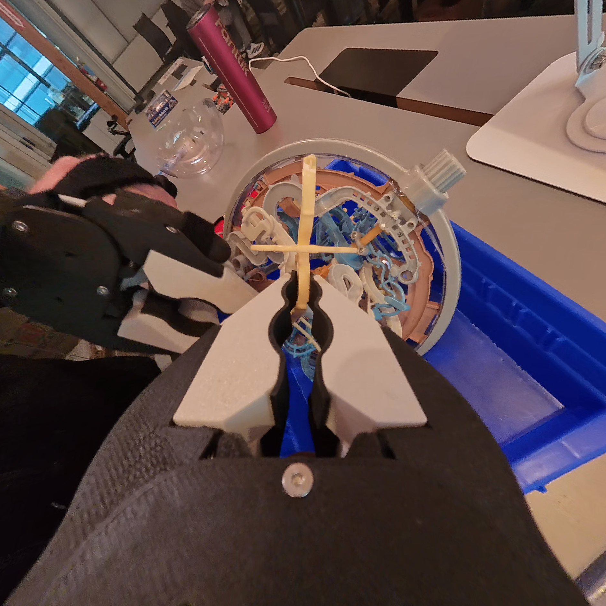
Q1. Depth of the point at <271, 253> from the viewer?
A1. 17.8 centimetres.

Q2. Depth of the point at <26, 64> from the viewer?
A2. 404.5 centimetres.

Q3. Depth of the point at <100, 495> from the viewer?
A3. 5.0 centimetres.

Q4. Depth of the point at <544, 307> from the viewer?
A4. 15.0 centimetres.

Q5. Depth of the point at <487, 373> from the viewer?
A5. 22.0 centimetres.

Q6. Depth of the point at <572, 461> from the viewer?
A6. 14.9 centimetres.

